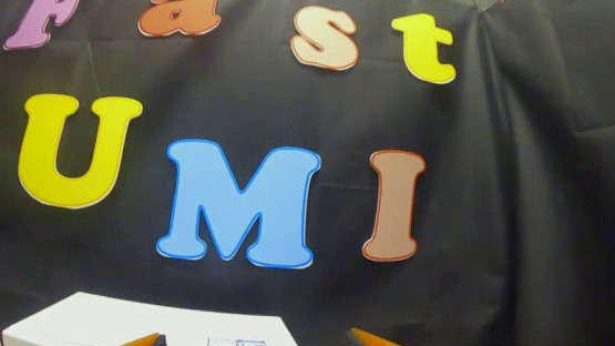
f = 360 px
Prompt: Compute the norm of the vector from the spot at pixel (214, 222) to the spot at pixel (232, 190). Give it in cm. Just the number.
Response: 8.3

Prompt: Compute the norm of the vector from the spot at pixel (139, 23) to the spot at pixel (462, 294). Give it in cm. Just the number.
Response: 110.4

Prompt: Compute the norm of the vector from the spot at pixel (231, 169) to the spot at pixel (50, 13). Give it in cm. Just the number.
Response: 74.2

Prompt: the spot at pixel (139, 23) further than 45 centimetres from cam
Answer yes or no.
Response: Yes

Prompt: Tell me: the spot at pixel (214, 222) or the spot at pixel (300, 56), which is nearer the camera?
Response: spot at pixel (214, 222)

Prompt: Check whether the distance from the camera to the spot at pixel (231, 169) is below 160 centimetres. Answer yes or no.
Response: Yes

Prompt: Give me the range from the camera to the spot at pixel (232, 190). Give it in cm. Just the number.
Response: 72.1

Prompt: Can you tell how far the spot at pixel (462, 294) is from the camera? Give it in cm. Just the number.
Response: 77.1

